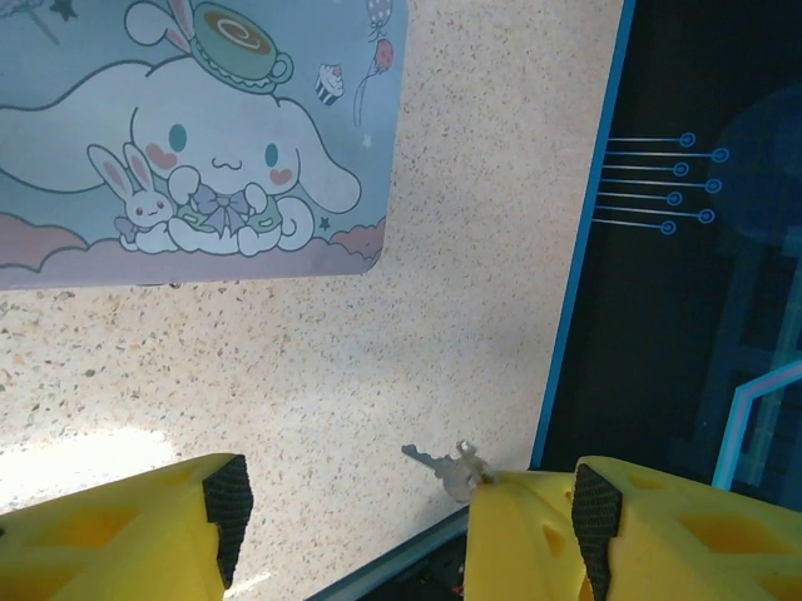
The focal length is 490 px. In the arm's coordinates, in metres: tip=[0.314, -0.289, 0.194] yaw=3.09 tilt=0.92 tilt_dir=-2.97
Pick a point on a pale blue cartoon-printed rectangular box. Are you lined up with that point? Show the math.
Pale blue cartoon-printed rectangular box: pixel (188, 140)
Going straight down, the gripper lands at: (66, 303)
Offset right in the image ≈ 0.022 m
Offset up in the image ≈ 0.063 m
Image right, in the arm's axes = (cos(yaw), sin(yaw)) = (cos(3.09), sin(3.09)) = (-0.999, 0.052)
Image up, in the arm's axes = (-sin(yaw), cos(yaw)) = (-0.052, -0.999)
Move = offset right × image right + offset up × image up = 0.022 × (-0.999, 0.052) + 0.063 × (-0.052, -0.999) = (-0.025, -0.062) m
Target = tip + move = (0.314, -0.289) + (-0.025, -0.062) = (0.289, -0.351) m
Length of the move = √((-0.025)² + (-0.062)²) = 0.067 m
Lined up (within 0.02 m)? 0.067 ≥ 0.02, so no
